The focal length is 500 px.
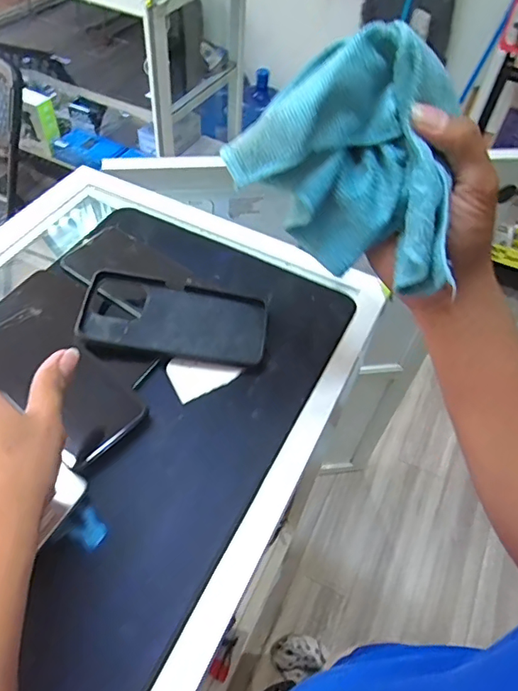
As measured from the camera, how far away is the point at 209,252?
54.2 centimetres

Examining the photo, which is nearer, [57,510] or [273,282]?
[57,510]

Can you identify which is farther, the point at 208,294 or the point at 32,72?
the point at 32,72

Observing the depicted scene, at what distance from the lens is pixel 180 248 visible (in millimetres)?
541

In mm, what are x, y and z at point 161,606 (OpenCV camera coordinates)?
(-65, 174, 332)

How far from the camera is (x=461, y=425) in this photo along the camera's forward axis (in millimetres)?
375

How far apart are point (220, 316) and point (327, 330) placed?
0.341 ft

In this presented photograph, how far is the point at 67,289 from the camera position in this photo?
476 mm

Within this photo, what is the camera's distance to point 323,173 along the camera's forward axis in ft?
1.018

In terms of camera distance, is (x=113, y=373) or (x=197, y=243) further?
(x=197, y=243)

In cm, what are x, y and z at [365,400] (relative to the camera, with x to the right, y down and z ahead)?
(30.1, 15.5, 140.5)

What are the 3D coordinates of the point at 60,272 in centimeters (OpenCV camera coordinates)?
(-19.9, -7.3, 50.0)

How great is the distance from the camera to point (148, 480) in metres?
0.381

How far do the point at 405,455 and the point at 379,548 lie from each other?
0.318 metres

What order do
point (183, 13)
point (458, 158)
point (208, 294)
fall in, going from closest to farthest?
1. point (458, 158)
2. point (208, 294)
3. point (183, 13)

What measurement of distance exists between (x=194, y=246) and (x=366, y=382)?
938 mm

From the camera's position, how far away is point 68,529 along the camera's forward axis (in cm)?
35.3

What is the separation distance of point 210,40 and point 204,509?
8.435 ft

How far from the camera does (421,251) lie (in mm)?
299

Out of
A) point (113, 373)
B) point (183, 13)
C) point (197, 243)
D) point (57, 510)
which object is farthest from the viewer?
point (183, 13)

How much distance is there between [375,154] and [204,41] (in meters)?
2.487

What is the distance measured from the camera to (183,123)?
1.506 m

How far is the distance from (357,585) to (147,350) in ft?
3.844
